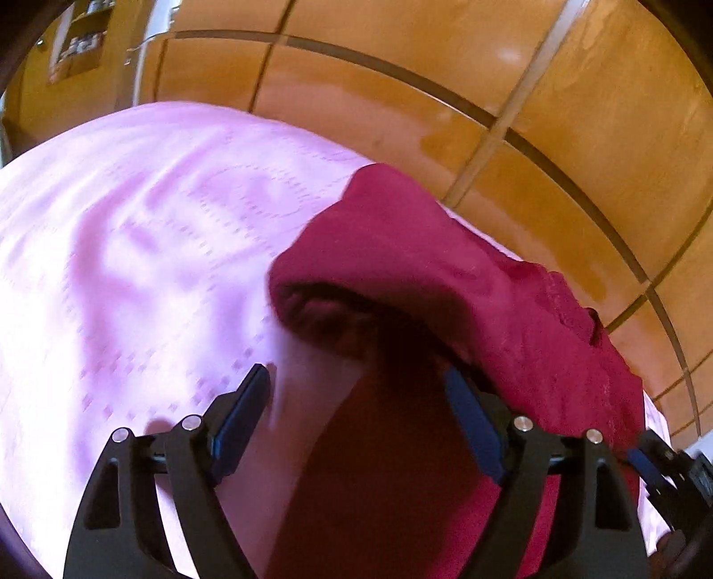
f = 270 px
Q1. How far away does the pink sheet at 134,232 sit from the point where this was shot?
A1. Estimated at 5.1 in.

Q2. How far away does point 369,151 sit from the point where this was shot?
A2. Estimated at 16.1 in.

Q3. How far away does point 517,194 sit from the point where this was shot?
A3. Estimated at 13.8 in.

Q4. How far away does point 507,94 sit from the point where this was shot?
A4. Estimated at 10.6 in.

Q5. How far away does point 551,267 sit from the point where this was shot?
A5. Estimated at 15.2 in.

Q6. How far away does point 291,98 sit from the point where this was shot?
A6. Estimated at 15.6 in.

